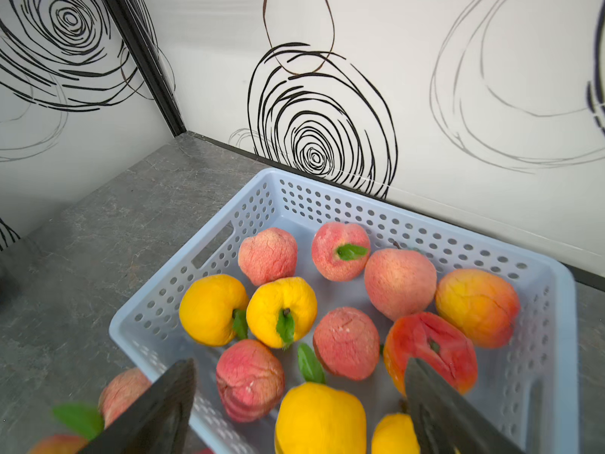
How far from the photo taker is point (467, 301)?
0.230m

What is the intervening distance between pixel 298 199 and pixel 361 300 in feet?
0.500

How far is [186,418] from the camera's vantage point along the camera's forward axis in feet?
0.286

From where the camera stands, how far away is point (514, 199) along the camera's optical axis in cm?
32.5

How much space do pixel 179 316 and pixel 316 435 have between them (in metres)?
0.175

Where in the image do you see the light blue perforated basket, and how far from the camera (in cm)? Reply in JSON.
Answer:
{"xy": [338, 205], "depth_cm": 32.7}

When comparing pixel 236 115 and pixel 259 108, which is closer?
pixel 259 108

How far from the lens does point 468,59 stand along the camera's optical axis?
274mm

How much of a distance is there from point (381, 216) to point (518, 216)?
0.636 feet

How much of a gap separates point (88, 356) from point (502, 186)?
0.554 m

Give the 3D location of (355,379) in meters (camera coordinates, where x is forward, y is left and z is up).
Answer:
(0.220, -0.045, -0.122)

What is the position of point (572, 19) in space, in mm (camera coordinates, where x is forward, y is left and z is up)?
(219, -232, 166)

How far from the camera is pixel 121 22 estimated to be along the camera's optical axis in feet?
1.720

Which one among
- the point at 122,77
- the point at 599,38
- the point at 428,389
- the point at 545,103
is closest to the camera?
the point at 428,389

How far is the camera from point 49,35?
18.23 inches

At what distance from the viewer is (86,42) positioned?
1.658 ft

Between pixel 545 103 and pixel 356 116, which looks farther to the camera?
pixel 356 116

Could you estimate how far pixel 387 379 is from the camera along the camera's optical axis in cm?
25.0
